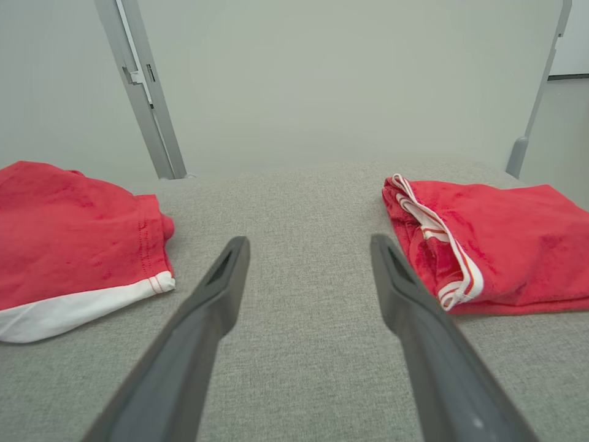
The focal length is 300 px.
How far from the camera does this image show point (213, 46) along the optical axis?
25.33 inches

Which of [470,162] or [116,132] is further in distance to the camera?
[116,132]

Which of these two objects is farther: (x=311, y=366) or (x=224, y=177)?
(x=224, y=177)

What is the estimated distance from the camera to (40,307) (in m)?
0.212

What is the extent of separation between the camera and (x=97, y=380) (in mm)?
190

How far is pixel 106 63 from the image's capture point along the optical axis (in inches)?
25.11

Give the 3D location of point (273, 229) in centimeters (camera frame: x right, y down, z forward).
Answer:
(-2.1, 0.9, 31.0)

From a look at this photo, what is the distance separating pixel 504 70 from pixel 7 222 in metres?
0.994

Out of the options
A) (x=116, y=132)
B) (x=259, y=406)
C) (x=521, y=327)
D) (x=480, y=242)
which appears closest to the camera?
(x=259, y=406)

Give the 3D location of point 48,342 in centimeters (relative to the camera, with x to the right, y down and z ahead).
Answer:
(-17.8, 8.8, 21.4)

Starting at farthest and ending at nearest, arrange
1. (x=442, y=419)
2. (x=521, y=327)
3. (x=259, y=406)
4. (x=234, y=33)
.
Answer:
(x=234, y=33) > (x=521, y=327) > (x=259, y=406) > (x=442, y=419)

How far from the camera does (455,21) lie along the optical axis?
667mm

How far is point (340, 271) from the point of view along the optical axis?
0.254m

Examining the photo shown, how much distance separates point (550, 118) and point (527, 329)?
2409 millimetres

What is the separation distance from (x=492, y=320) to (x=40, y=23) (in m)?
0.888

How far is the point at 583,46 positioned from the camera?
2491 mm

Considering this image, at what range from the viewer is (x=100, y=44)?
0.618 metres

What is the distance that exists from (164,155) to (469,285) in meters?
0.747

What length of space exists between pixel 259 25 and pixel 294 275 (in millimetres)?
600

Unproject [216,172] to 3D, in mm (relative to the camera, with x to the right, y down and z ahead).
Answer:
(-204, -127, 800)

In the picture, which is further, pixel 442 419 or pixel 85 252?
pixel 85 252

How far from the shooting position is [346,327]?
21.2 centimetres

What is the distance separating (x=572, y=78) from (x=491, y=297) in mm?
3710
